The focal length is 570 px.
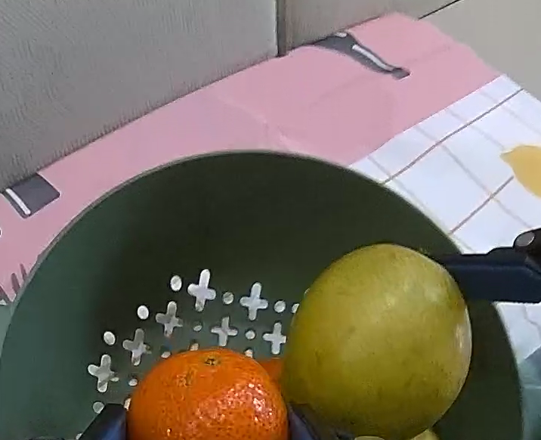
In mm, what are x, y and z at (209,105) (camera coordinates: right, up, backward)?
(-38, 74, -356)

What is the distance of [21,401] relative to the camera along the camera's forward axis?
0.167 meters

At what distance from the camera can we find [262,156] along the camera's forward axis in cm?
24.2

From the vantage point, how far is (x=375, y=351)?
0.521ft

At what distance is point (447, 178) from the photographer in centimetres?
33.4

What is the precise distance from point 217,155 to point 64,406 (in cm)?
11.9

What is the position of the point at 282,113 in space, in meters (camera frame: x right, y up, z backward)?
(0.008, 0.068, -0.356)

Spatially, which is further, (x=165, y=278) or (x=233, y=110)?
(x=233, y=110)

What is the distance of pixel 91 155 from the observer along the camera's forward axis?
1.046 ft

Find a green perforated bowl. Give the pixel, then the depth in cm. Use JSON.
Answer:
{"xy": [248, 203], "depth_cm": 25.2}

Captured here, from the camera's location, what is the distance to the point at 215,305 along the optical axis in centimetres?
26.6

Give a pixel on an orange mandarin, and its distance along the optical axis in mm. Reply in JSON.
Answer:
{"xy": [208, 424], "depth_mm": 122}

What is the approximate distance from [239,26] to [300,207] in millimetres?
176

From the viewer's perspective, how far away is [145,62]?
33.4 centimetres

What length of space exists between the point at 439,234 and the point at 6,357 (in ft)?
0.581

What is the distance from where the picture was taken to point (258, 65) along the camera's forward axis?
39.2 centimetres

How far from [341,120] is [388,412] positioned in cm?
23.3

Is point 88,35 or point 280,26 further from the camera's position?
point 280,26

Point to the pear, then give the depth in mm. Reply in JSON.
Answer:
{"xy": [377, 343], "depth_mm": 160}

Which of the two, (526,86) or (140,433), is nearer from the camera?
(140,433)
